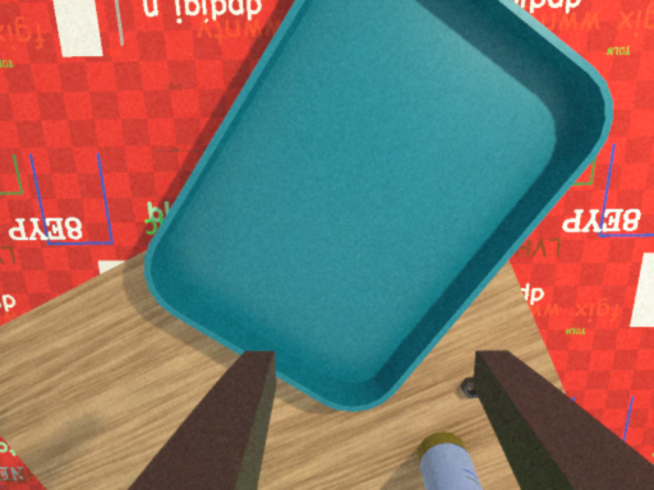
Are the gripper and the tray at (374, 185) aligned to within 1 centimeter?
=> No.
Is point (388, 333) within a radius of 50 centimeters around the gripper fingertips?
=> Yes.
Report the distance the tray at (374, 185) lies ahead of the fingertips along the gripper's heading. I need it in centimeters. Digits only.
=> 25.2
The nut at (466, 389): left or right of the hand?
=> right
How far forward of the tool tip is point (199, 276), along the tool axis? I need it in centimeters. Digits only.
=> 25.3
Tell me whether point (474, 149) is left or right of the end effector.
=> right
